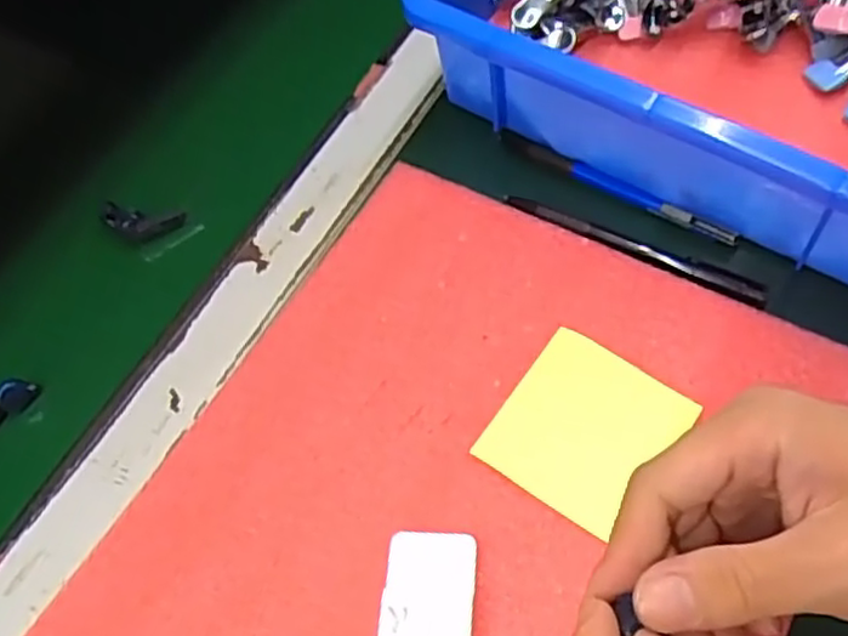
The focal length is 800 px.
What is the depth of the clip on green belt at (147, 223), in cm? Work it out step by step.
Opposite edges: (100, 214), (185, 225)
Physical size across the line of sight ≈ 4.7 cm
Size in pixels = √((185 - 100)² + (225 - 214)²) = 86 px
Depth = focal length × physical size / size in pixels = 800 × 4.7 / 86 = 43.7 cm
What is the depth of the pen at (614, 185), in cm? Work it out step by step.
Opposite edges: (501, 137), (739, 244)
Physical size across the line of sight ≈ 14.0 cm
Size in pixels = √((739 - 501)² + (244 - 137)²) = 261 px
Depth = focal length × physical size / size in pixels = 800 × 14.0 / 261 = 42.9 cm
